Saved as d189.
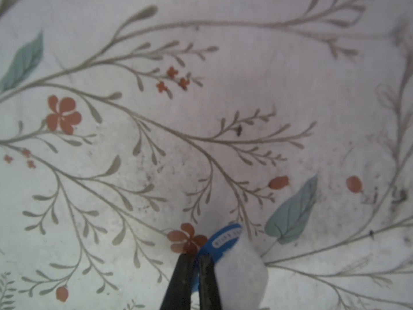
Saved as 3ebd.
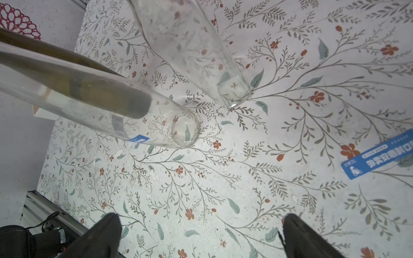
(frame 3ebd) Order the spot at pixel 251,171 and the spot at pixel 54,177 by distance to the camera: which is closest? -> The spot at pixel 251,171.
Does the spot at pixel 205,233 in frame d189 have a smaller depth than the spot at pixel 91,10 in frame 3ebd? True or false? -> True.
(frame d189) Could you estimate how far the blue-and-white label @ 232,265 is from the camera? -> Around 0.089 m.
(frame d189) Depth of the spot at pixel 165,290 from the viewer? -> Around 0.070 m.
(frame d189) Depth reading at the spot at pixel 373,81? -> Around 0.077 m.
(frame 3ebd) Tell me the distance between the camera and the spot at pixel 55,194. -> Around 0.536 m.
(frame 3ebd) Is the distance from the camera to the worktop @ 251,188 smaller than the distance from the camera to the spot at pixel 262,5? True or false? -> True.
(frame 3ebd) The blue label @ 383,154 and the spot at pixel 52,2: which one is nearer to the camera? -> The blue label @ 383,154.
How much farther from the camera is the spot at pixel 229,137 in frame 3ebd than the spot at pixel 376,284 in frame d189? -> 0.199 m.
